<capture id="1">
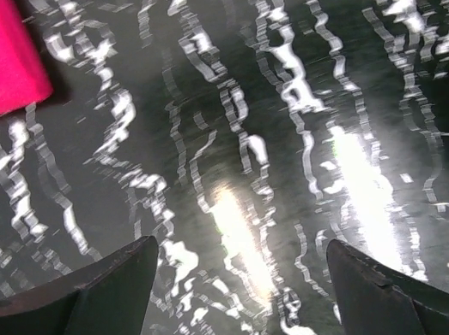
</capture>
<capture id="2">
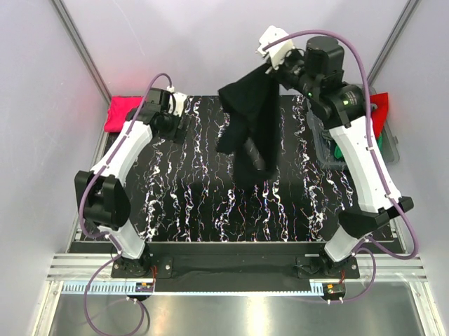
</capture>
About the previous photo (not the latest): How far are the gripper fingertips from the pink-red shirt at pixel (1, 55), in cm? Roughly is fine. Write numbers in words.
Twenty-seven centimetres.
